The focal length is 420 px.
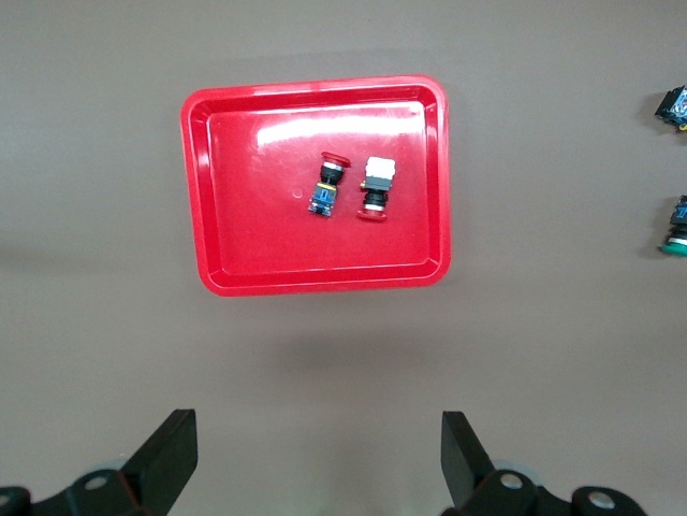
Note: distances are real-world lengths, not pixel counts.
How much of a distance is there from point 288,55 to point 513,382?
544mm

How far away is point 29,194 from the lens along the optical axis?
22.13 inches

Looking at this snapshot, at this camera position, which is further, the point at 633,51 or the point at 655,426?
the point at 655,426

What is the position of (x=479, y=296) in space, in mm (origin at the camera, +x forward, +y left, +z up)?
(578, -184, -47)

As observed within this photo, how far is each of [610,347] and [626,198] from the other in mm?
211

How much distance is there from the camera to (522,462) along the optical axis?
24.51 inches

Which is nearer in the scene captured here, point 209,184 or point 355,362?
point 209,184

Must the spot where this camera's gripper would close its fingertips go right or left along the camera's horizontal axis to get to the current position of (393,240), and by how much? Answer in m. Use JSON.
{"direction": "right", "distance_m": 0.073}

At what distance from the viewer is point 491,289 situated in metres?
0.576

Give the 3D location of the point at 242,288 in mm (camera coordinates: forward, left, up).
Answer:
(552, 139, -34)

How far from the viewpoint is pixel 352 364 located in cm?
59.9

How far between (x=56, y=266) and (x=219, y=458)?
1.202ft

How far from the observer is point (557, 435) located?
614 millimetres

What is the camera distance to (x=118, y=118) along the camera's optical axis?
54.3 centimetres

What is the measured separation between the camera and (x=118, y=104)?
0.540 m

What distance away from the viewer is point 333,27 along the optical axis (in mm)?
520

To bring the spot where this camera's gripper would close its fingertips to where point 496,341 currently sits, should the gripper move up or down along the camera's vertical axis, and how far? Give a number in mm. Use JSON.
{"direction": "down", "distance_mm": 49}

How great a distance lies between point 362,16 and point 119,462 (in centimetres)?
72.0

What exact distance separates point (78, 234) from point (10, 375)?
244 millimetres

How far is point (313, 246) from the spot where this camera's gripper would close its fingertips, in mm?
413

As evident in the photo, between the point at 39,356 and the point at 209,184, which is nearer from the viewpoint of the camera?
the point at 209,184

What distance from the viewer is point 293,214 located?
1.838 feet

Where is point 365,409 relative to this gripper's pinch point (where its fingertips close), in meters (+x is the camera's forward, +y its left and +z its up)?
(0.447, -0.038, -0.153)

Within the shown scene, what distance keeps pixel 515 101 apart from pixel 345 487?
23.74 inches

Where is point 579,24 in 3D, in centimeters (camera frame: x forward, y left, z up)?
(51.5, -29.0, 29.7)
